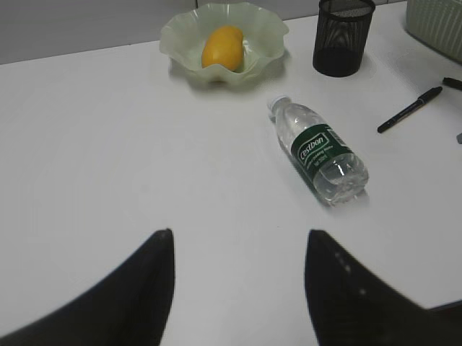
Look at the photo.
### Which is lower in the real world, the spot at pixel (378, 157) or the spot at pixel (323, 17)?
The spot at pixel (378, 157).

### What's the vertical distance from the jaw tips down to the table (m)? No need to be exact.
0.24 m.

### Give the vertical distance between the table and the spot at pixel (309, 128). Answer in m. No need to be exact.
0.05 m.

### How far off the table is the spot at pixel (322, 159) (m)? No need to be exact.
0.05 m.

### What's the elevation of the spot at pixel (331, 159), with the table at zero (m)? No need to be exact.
0.05 m.

